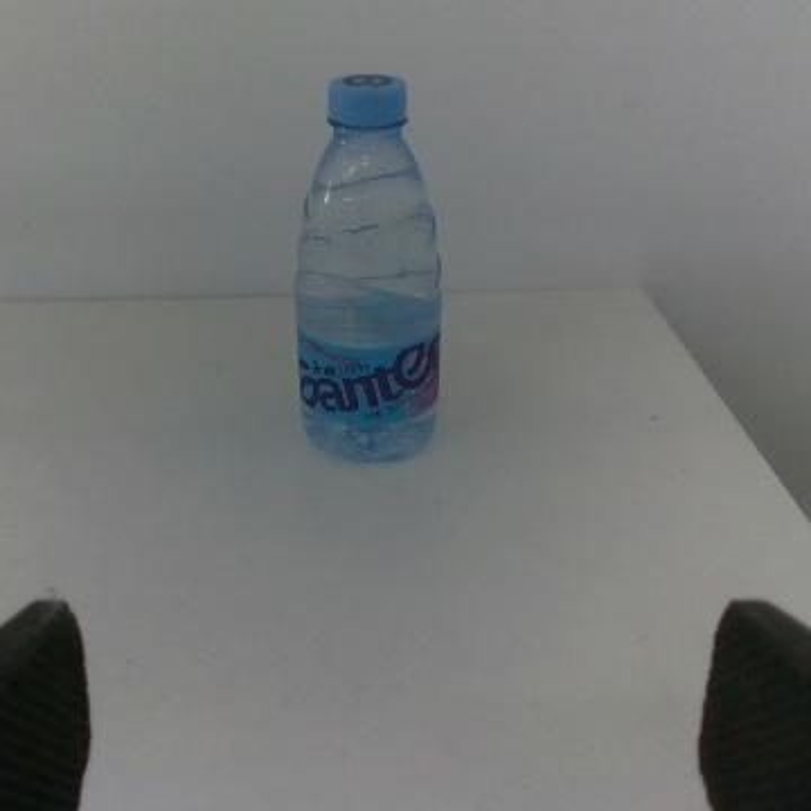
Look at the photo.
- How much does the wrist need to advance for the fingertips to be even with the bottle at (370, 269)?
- 309 mm
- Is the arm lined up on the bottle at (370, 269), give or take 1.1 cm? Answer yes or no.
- no
